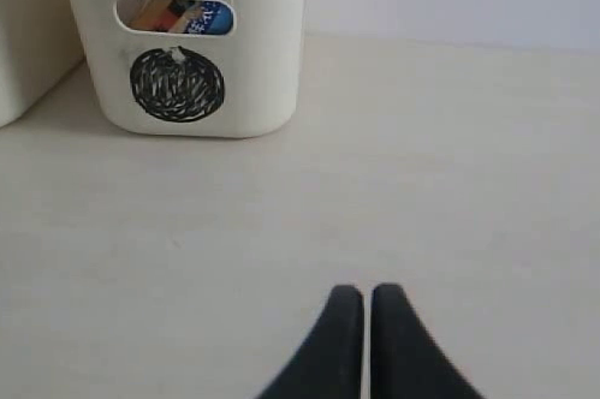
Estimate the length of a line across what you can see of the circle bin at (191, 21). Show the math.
Actual span ≈ 15.7 cm
Edges: (77, 21), (303, 21)
Span in the image = 303 - 77 = 226 px
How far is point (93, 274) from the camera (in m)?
0.353
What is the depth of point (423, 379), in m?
0.082
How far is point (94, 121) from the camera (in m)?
0.484
